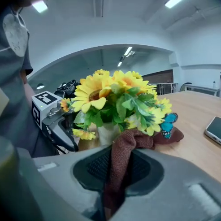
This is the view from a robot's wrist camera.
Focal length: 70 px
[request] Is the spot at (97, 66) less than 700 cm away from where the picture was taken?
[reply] Yes.
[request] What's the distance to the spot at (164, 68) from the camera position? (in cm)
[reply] Approx. 246.8 cm.
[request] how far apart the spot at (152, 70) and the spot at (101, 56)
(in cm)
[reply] Approx. 355.1 cm.
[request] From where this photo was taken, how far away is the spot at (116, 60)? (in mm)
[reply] Approx. 4694 mm.
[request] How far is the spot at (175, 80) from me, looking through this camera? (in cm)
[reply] Approx. 202.1 cm.
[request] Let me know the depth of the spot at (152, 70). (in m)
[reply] Approx. 3.377 m.
